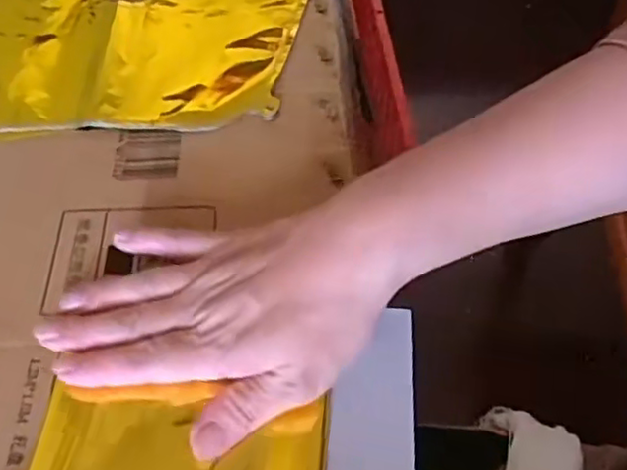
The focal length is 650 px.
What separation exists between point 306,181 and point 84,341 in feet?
0.508

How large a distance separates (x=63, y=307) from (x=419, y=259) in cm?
17.8

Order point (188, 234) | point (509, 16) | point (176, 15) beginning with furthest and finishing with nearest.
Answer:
point (509, 16), point (176, 15), point (188, 234)

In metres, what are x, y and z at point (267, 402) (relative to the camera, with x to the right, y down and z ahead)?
(-0.021, 0.070, 0.293)

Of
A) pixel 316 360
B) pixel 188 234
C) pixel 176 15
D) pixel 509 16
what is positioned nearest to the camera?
pixel 316 360

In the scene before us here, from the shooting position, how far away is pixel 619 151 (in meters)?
0.315

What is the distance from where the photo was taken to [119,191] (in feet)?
1.249

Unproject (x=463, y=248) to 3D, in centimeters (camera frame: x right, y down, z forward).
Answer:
(6.9, 0.4, 31.7)

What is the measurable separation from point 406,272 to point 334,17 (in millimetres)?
241

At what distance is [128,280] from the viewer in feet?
1.083

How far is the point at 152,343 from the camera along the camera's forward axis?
12.07 inches

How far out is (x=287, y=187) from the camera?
0.389m

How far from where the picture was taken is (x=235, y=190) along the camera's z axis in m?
0.386

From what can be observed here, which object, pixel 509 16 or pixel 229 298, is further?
pixel 509 16

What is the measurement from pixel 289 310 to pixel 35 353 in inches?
5.41

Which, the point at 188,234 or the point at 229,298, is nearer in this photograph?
the point at 229,298

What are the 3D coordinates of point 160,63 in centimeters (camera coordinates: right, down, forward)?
(-10.6, -11.9, 43.0)

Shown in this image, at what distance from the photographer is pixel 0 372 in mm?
324

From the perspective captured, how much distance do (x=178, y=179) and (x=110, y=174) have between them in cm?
4.3

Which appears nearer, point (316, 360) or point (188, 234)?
point (316, 360)

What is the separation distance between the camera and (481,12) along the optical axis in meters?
1.710

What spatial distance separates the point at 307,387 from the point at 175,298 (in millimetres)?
75

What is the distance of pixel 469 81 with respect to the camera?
1828 mm
